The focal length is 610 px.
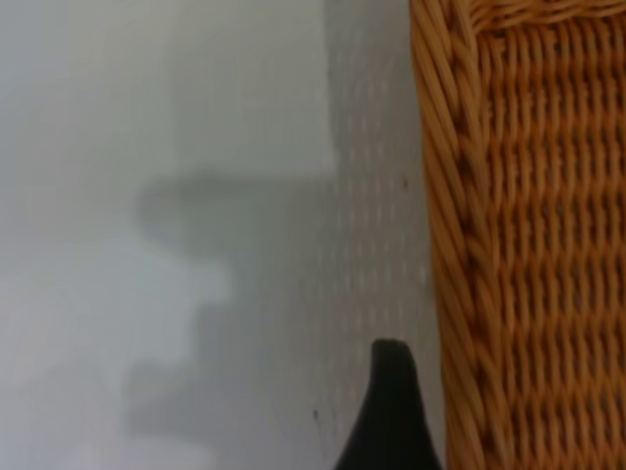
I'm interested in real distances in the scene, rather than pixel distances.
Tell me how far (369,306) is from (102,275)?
0.352ft

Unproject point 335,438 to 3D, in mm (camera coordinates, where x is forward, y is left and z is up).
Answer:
(246, -9, -82)

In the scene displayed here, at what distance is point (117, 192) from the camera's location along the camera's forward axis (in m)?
0.25

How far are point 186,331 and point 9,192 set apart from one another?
88 millimetres

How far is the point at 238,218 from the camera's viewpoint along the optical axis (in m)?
0.25

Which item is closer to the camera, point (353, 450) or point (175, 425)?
point (353, 450)

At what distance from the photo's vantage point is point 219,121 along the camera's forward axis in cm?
25.2

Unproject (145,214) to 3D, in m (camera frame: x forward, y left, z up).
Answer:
(0.247, 0.067, 0.008)

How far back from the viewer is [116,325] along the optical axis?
0.24m

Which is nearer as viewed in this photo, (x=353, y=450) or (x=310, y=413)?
(x=353, y=450)

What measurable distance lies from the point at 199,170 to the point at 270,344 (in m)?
0.08

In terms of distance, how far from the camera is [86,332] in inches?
9.53

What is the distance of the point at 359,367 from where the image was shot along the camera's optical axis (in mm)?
249

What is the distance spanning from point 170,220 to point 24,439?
10.0 centimetres

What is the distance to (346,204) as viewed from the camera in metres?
0.25

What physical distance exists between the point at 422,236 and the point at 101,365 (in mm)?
138

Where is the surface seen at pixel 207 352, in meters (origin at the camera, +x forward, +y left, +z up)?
(0.245, 0.042, -0.047)

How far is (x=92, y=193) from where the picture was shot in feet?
0.81

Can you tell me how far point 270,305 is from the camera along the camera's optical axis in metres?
0.25

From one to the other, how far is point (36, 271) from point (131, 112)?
73 millimetres

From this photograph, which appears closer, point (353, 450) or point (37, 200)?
point (353, 450)
